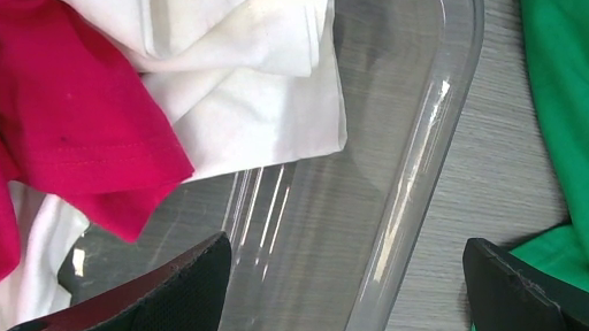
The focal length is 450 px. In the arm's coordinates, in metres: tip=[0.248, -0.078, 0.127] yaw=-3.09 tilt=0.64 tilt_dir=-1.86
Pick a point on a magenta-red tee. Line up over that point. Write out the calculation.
Magenta-red tee: pixel (73, 130)
Spot straight below the gripper: (303, 168)
Gap right in the image ≈ -0.102 m
Gap up in the image ≈ 0.030 m
Image right, in the arm's axes = (cos(yaw), sin(yaw)) = (cos(-3.09), sin(-3.09)) = (-0.999, -0.052)
Image up, in the arm's axes = (-sin(yaw), cos(yaw)) = (0.052, -0.999)
Move = gap right * image right + gap up * image up = -0.102 * (-0.999, -0.052) + 0.030 * (0.052, -0.999) = (0.103, -0.025) m
Target = tip + move = (0.248, -0.078) + (0.103, -0.025) = (0.351, -0.103) m
Distance to move = sqrt(0.103^2 + (-0.025)^2) = 0.106 m
Lined up before moving (within 0.02 m)? 0.106 >= 0.02, so no
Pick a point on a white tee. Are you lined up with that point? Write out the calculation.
White tee: pixel (245, 61)
Spot straight below the gripper: (303, 168)
Gap right in the image ≈ -0.029 m
Gap up in the image ≈ 0.058 m
Image right, in the arm's axes = (cos(yaw), sin(yaw)) = (cos(-3.09), sin(-3.09)) = (-0.999, -0.052)
Image up, in the arm's axes = (-sin(yaw), cos(yaw)) = (0.052, -0.999)
Move = gap right * image right + gap up * image up = -0.029 * (-0.999, -0.052) + 0.058 * (0.052, -0.999) = (0.032, -0.056) m
Target = tip + move = (0.248, -0.078) + (0.032, -0.056) = (0.280, -0.134) m
Distance to move = sqrt(0.032^2 + (-0.056)^2) = 0.064 m
Lined up (within 0.02 m)? 0.064 >= 0.02, so no
